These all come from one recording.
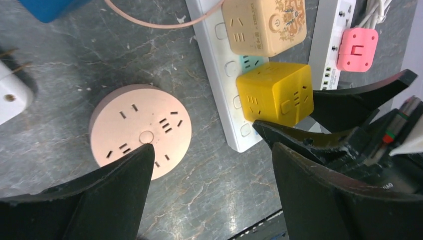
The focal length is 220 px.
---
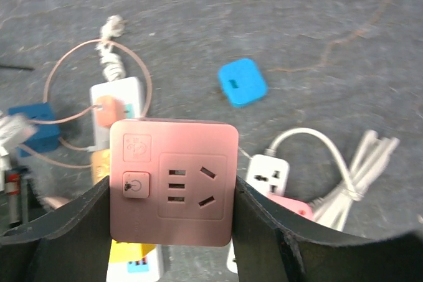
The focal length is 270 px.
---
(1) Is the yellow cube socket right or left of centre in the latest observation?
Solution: Left
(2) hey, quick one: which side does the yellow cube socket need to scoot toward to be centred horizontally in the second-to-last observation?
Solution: Left
